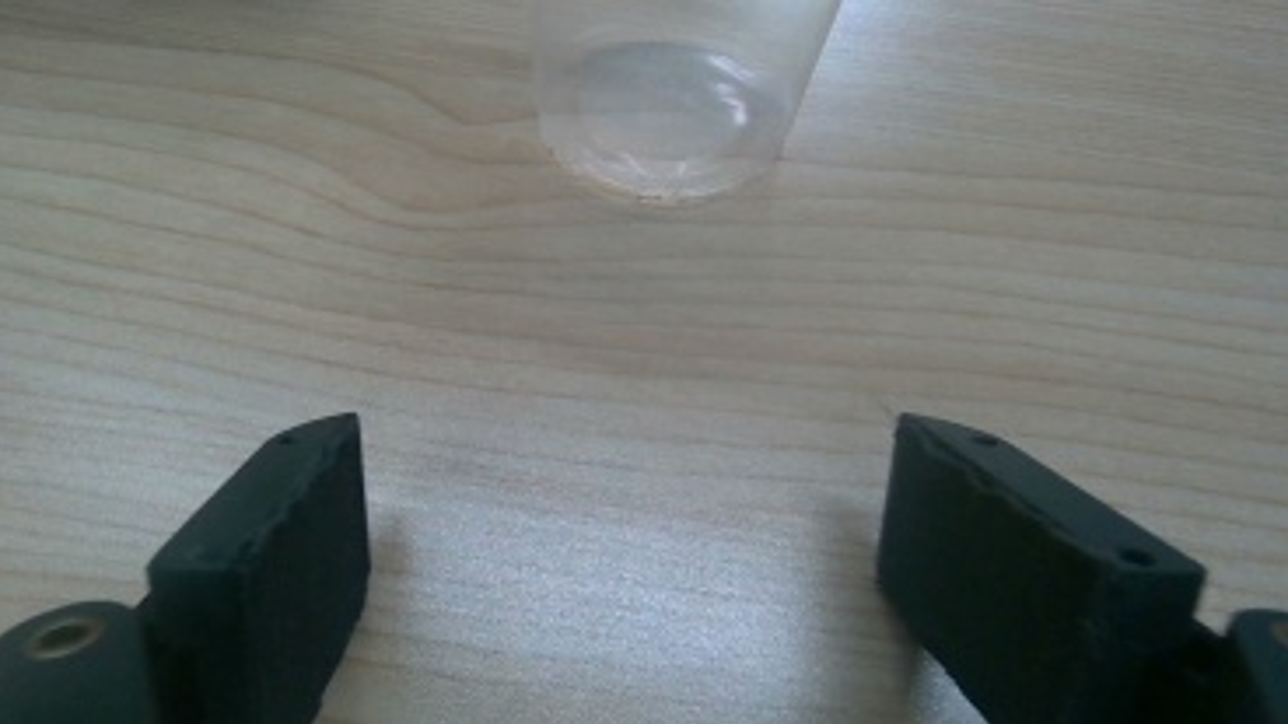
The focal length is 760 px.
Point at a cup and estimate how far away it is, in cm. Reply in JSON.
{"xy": [670, 78], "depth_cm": 14.8}
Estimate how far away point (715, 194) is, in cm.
14.1
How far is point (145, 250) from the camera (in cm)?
13.5
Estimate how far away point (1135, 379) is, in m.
0.12
